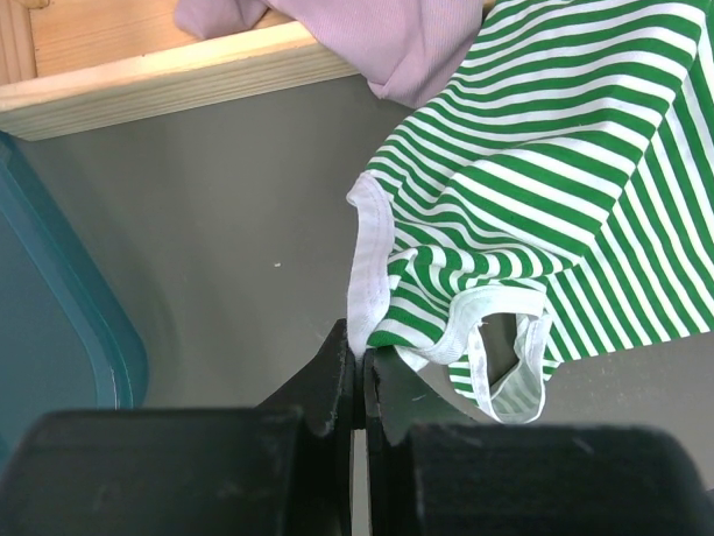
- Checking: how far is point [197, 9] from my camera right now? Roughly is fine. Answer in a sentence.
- Point [197, 9] lies at roughly 294mm from the camera.
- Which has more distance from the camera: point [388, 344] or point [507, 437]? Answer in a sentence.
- Between point [507, 437] and point [388, 344], the object deeper in the scene is point [388, 344].
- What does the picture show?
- A dark gripper holds a green-and-white striped garment with white trim over a grey surface, near a wooden tray with a mauve cloth and a teal plastic bin.
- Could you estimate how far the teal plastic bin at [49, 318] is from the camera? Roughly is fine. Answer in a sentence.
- From the viewpoint of this photo, the teal plastic bin at [49, 318] is 330mm away.
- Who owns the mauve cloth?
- The photo can't show who owns it.
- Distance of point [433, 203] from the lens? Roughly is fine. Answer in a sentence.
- Judging by eye, point [433, 203] is 192mm from the camera.
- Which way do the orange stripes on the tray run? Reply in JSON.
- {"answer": null, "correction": "The tray has no orange stripes; it is plain wood."}
